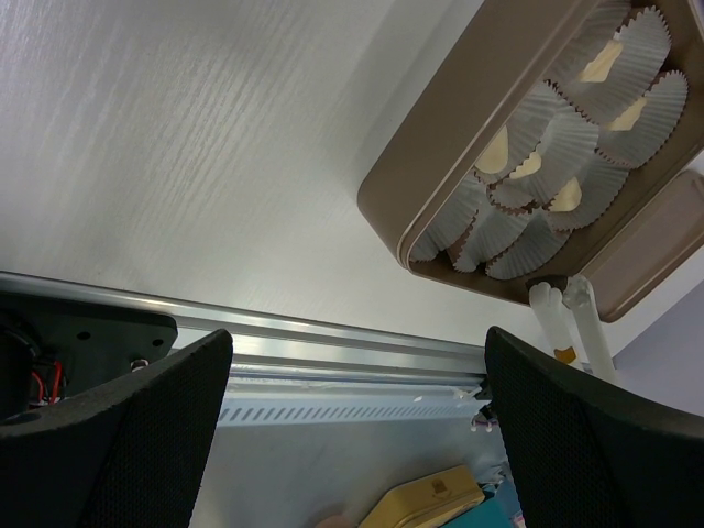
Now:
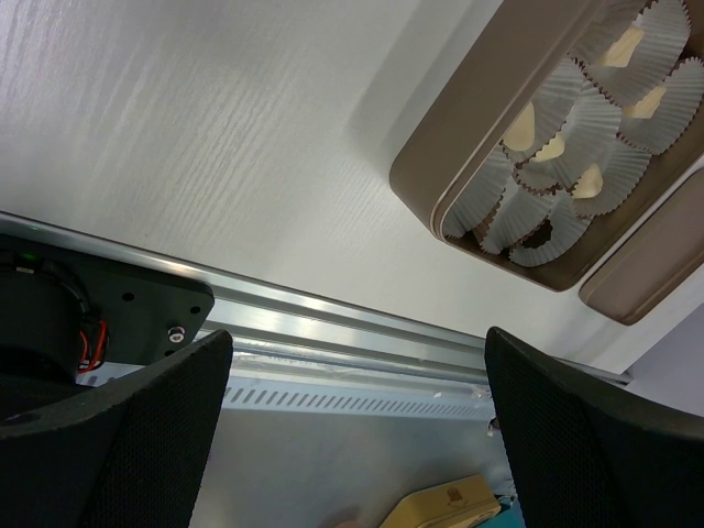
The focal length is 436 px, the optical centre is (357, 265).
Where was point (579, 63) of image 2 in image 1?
[552, 84]
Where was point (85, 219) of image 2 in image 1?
[30, 261]
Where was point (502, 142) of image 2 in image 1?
[473, 165]
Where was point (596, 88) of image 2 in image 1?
[572, 106]
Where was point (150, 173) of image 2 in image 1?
[97, 212]
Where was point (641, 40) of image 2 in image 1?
[621, 52]
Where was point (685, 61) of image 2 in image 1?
[666, 74]
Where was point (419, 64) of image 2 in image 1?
[384, 86]
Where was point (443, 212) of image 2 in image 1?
[411, 243]
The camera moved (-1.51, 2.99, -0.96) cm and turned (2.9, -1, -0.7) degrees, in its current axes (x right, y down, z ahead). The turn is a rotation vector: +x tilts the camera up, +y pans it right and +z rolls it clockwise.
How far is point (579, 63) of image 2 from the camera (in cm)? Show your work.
Same point in image 1: (552, 84)
Lens distortion: small
Corrected for the turn = (552, 84) rotated by (-2.9, 1, 0.7) degrees = (559, 110)
Shift in y = 110 - 63 = 47 px
Pixels from centre = 110 - 265 = -155 px
Depth = (focal length · move down - pixels from centre · move ahead) / shift = (436 · 2.99 - (-155) · (-0.96)) / 47 = (1303.64 - 148.8) / 47 = 1154.84 / 47 = 24.6 cm
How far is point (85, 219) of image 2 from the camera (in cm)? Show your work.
Same point in image 1: (30, 261)
Lens distortion: small
Corrected for the turn = (30, 261) rotated by (-2.9, 1, 0.7) degrees = (41, 279)
Shift in y = 279 - 219 = 60 px
Pixels from centre = 279 - 265 = 14 px
Depth = (focal length · move down - pixels from centre · move ahead) / shift = (436 · 2.99 - 14 · (-0.96)) / 60 = (1303.64 - (-13.44)) / 60 = 1317.08 / 60 = 22.0 cm
